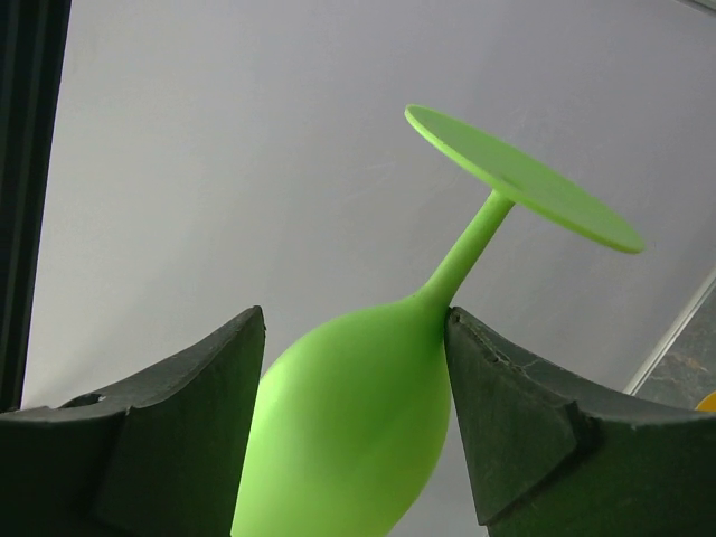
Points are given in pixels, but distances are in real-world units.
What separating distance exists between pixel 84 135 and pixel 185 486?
2.297 feet

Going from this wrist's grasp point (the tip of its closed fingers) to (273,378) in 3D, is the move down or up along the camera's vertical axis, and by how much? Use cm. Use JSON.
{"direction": "down", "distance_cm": 2.1}

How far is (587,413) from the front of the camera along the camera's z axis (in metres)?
0.062

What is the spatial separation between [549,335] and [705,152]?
326 mm

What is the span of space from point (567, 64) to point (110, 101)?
62.3cm

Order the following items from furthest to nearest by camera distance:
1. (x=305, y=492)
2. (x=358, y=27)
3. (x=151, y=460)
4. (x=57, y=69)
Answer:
(x=57, y=69), (x=358, y=27), (x=305, y=492), (x=151, y=460)

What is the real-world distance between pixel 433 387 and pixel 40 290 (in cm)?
80.0

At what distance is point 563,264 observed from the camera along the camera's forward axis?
0.649m

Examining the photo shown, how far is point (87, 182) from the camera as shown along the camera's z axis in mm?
654

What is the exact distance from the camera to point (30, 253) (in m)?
0.700

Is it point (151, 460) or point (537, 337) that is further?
point (537, 337)

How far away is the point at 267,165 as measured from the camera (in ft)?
2.054

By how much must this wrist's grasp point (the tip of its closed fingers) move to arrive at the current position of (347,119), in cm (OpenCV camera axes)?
(-1.2, -22.4, 44.9)

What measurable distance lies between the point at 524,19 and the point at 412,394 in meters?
0.565

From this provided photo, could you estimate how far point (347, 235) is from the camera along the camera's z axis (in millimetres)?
655

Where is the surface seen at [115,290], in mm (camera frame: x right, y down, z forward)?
(-398, 34, 715)

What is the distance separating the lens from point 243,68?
22.98 inches

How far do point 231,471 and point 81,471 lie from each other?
63mm

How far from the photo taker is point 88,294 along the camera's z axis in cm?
72.2

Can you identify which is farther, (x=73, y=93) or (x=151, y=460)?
(x=73, y=93)

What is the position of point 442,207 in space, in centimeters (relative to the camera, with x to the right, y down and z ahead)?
(12.2, -9.0, 63.2)

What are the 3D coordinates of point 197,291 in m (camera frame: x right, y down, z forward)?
(-0.259, 0.035, 0.705)

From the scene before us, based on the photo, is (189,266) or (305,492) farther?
(189,266)

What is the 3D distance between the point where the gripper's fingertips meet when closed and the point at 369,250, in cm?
51.4

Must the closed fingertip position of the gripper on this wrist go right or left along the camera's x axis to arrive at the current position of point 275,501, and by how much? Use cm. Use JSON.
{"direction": "left", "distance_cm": 2.6}

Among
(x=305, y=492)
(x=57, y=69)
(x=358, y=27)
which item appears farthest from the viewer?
(x=57, y=69)

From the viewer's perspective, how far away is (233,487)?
0.370ft
